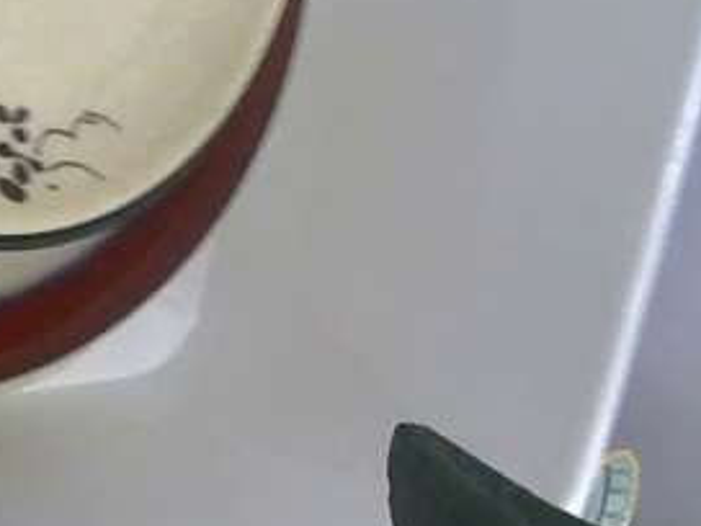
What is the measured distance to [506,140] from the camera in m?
0.309

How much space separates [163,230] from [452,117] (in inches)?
4.18

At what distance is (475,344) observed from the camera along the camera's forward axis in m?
0.313

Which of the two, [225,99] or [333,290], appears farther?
[333,290]

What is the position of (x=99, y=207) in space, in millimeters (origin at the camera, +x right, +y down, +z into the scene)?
(-56, -13, 222)

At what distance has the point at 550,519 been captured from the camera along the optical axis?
0.107 meters

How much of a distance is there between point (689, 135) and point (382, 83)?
0.093 metres

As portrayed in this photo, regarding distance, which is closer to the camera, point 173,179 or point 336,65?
point 173,179

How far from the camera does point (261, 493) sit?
286 mm

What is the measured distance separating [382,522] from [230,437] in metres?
0.059

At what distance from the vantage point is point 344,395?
1.084ft

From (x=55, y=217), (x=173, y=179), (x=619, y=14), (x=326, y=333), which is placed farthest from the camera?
(x=326, y=333)

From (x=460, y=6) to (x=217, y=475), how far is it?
15.7cm

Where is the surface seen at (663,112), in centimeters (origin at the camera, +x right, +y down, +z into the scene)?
(8.1, -3.9, 28.6)

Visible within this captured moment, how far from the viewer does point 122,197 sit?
0.227 meters

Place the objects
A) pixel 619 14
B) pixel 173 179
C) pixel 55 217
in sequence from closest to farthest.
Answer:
pixel 55 217, pixel 173 179, pixel 619 14

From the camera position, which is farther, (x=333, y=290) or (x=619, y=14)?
(x=333, y=290)

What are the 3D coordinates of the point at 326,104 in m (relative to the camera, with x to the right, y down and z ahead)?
(-0.009, -0.053, 0.345)

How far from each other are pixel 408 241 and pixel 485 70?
56 millimetres

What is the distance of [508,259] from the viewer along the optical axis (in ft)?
1.012

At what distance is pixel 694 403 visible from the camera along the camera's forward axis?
77.4 cm

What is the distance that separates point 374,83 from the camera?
334 millimetres

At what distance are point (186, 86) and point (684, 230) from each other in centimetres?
58.0
